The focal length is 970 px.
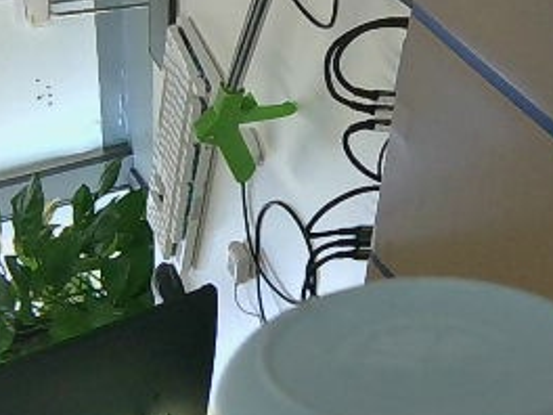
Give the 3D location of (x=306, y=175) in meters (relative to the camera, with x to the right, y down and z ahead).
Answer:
(0.034, -0.036, 1.072)

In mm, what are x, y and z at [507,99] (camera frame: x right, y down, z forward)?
(148, -69, 611)

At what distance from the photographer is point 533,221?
623mm

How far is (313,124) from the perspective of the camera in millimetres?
1028

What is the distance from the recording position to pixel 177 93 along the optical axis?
1.311m

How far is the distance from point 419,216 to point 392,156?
0.053 meters

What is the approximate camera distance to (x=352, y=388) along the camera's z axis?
0.122 metres

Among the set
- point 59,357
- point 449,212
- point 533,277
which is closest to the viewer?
point 533,277

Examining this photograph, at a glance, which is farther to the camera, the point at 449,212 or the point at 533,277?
the point at 449,212

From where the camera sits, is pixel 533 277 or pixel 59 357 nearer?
pixel 533 277

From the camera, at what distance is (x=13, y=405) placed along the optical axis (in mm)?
971

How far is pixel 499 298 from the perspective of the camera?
0.464ft

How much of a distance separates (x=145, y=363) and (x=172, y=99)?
432mm

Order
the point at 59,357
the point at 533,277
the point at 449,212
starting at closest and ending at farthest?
the point at 533,277
the point at 449,212
the point at 59,357

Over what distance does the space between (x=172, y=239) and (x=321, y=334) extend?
1.350 metres

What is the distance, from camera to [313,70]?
3.264 ft

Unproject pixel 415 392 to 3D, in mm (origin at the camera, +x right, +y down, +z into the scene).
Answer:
(17, 23, 120)

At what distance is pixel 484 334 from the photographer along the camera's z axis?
0.132m

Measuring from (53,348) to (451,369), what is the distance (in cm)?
86.9

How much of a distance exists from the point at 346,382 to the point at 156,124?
1.349 meters

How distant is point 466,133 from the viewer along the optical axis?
661mm

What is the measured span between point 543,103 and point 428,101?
0.408ft
